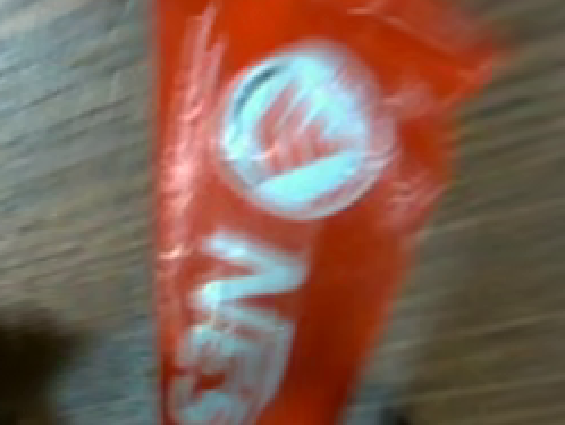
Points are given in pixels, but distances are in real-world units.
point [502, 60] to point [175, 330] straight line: 42 millimeters
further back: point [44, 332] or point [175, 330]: point [44, 332]
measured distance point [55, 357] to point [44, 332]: 4 millimeters
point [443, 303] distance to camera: 88 millimeters
